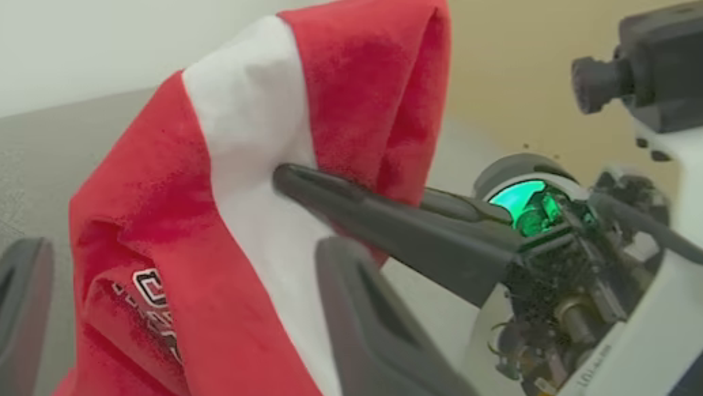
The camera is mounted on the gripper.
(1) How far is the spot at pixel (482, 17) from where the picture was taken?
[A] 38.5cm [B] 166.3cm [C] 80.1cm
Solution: B
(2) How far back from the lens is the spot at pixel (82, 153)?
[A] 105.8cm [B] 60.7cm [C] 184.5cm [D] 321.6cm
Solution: B
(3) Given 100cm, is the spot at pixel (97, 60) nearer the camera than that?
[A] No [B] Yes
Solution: B
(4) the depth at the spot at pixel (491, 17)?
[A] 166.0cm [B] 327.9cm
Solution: A
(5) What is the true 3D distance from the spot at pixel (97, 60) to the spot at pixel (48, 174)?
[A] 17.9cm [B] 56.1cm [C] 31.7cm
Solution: C
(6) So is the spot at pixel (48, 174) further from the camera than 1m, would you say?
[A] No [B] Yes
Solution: A
